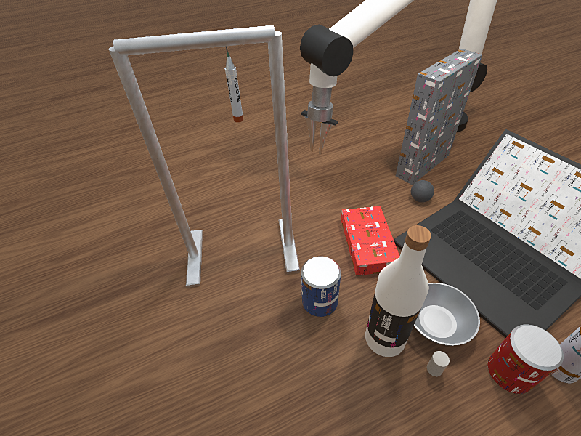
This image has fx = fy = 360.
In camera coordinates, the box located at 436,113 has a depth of 85.2 cm.
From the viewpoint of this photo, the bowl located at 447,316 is 71.5 cm away.
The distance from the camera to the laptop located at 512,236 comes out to 83.2 cm.
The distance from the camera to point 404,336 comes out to 61.5 cm.
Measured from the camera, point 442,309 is 72.6 cm away.
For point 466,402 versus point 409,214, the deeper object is point 409,214.
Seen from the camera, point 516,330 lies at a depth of 57.9 cm.
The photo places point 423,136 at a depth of 88.1 cm.
